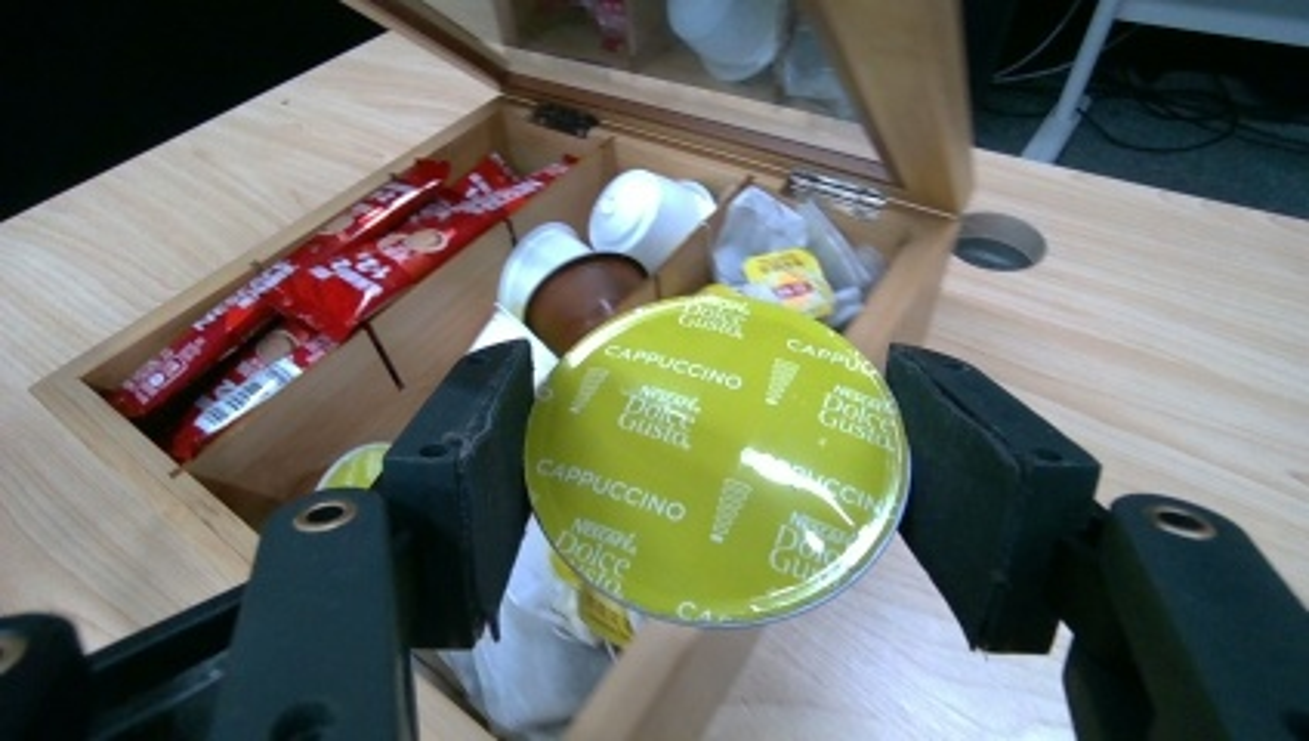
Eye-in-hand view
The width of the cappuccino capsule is 4.8 cm.
